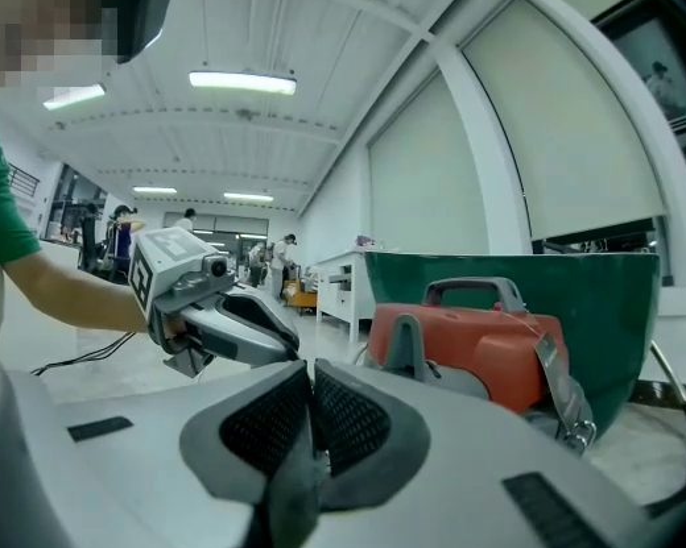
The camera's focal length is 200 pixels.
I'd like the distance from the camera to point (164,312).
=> Point (164,312) sits about 13.6 centimetres away.
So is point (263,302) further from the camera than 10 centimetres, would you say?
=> yes
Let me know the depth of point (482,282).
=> About 23.0 centimetres from the camera.
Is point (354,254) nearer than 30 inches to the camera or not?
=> no
